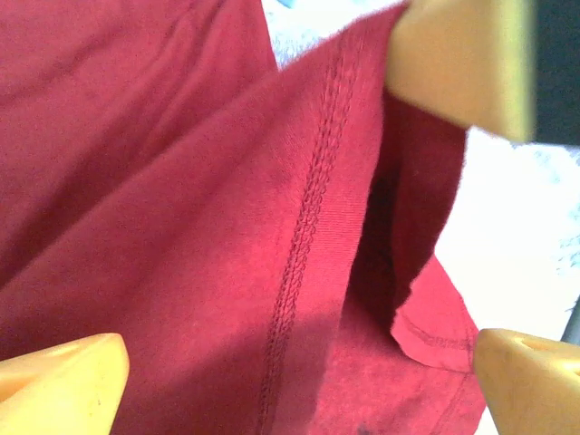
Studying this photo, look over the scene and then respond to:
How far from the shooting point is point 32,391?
64mm

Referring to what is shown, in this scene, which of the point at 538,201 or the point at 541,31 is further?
the point at 538,201

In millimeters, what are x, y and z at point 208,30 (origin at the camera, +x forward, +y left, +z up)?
(347, 83, 186)

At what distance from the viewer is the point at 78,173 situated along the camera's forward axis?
0.25 meters

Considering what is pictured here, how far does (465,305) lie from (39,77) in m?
0.41

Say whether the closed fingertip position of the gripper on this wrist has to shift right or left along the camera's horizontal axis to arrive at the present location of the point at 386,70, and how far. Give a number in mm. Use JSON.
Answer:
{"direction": "right", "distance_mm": 21}

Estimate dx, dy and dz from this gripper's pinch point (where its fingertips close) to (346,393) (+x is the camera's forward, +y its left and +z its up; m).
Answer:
(0.141, -0.034, -0.083)

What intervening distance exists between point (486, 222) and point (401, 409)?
21.6 centimetres

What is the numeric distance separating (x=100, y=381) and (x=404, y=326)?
0.727ft

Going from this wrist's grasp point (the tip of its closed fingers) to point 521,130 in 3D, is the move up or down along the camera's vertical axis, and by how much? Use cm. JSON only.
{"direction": "up", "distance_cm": 5.2}

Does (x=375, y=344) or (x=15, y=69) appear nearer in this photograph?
(x=375, y=344)

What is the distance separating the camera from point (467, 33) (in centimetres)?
6.6

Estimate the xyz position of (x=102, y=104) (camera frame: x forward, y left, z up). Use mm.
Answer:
(298, 162, 97)

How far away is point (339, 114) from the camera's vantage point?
83 millimetres

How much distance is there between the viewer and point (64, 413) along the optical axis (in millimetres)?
71

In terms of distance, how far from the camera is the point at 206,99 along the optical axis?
0.31 m

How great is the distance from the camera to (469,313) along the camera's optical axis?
29.6cm

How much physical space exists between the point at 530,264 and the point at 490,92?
35.2 centimetres

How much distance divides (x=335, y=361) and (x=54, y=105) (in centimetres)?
29.6

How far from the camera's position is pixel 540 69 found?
0.06 meters

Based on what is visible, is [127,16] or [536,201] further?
[536,201]

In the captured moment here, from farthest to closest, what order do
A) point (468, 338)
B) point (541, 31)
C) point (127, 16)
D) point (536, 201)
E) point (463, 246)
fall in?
point (536, 201) > point (127, 16) > point (463, 246) > point (468, 338) > point (541, 31)

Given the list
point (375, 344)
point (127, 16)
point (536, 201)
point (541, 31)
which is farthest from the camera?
point (536, 201)

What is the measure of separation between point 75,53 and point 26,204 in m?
0.17

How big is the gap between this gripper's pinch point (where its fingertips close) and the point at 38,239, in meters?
0.21

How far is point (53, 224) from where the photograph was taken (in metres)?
0.23

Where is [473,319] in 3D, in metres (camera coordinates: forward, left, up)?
(0.295, -0.152, -0.085)
